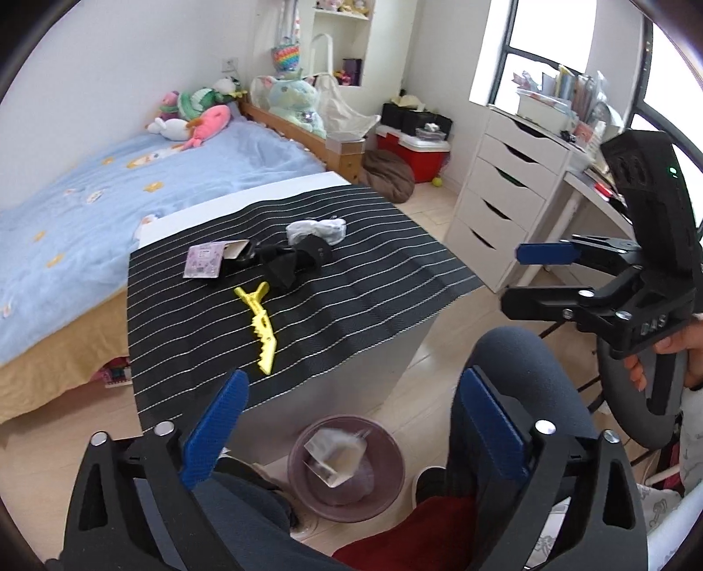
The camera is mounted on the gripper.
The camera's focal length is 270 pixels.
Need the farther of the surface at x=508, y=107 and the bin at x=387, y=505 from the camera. surface at x=508, y=107
